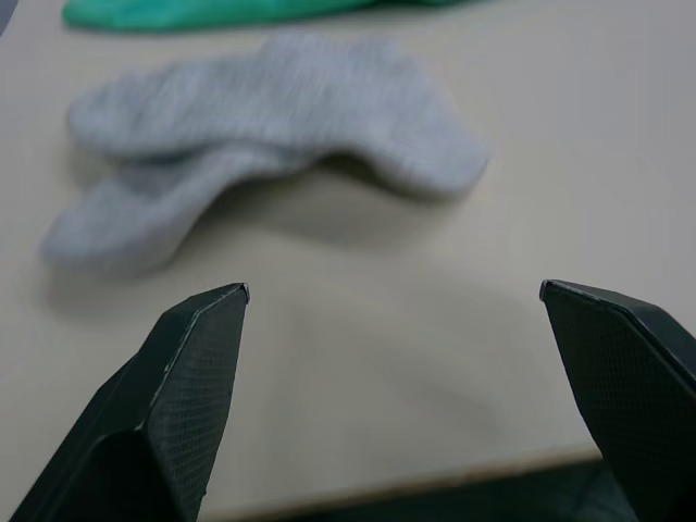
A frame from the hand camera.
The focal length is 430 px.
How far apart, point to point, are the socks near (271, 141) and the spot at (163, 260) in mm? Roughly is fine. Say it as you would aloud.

Fifty-eight millimetres.

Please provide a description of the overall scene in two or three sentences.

A crumpled grey fabric item resembling a sock or a pair of socks lies on a pale, flat surface. Part of a green object is visible at the top edge of the view. Two dark gripper fingers extend into the view from the lower left and lower right.

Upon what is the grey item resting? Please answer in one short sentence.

The grey item is resting on a pale, flat surface.

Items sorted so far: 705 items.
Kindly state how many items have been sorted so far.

705 items

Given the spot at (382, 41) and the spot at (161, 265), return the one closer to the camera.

The spot at (161, 265).

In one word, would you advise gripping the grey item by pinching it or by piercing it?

Pinching

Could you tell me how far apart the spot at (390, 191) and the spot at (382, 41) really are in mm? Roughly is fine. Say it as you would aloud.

One hundred one millimetres.

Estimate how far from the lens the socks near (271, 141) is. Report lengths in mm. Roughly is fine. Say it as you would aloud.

One hundred fifty-nine millimetres.

